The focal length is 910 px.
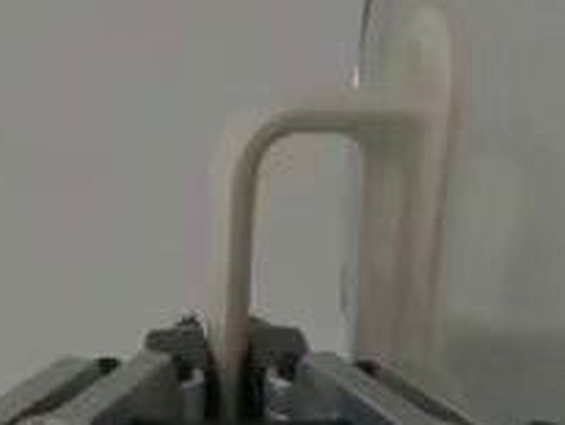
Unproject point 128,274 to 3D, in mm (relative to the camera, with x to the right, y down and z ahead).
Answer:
(-117, 45, 681)

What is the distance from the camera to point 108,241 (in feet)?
2.182

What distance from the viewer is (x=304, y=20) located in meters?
0.570

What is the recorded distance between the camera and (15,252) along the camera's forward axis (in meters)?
0.670

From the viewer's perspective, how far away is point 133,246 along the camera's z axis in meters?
0.668

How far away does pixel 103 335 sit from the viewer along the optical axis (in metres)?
0.715

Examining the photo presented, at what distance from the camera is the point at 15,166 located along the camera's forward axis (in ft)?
2.062

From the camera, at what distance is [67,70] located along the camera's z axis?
58.7cm

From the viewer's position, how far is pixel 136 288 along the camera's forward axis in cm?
68.9

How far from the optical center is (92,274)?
0.681 meters
